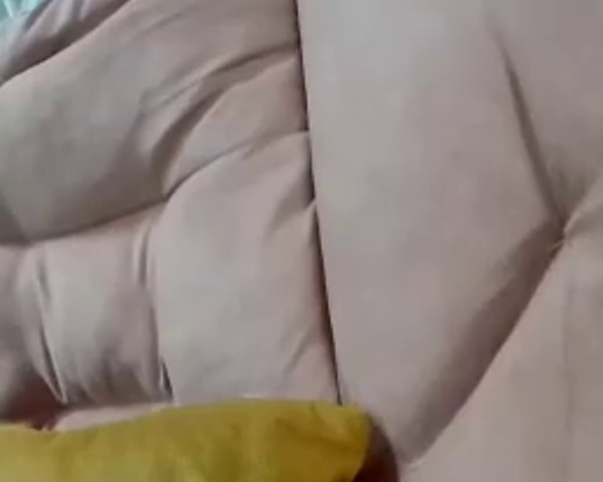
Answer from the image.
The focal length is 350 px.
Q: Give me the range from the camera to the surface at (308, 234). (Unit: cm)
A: It's roughly 20.2 cm from the lens.
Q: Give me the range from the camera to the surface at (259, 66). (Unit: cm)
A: About 23.2 cm.
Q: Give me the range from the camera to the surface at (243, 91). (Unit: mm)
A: 227 mm.
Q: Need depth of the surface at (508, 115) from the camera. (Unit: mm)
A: That's 106 mm.
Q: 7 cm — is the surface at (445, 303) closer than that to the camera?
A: no
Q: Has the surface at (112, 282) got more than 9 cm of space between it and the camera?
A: yes
